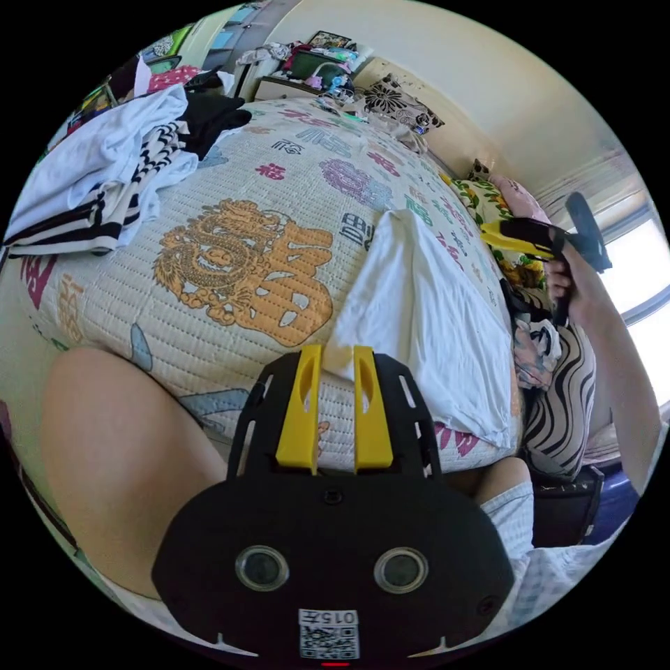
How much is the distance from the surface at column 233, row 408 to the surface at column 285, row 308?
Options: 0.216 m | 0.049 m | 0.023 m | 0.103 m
0.103 m
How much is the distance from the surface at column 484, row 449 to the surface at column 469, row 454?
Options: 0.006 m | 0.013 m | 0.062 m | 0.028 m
0.062 m
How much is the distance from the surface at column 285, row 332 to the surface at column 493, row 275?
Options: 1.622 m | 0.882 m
0.882 m
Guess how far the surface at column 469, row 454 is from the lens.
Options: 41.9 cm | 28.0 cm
28.0 cm
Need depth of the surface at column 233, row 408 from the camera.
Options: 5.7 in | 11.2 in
5.7 in
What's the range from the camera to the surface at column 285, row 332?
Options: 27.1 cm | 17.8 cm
17.8 cm
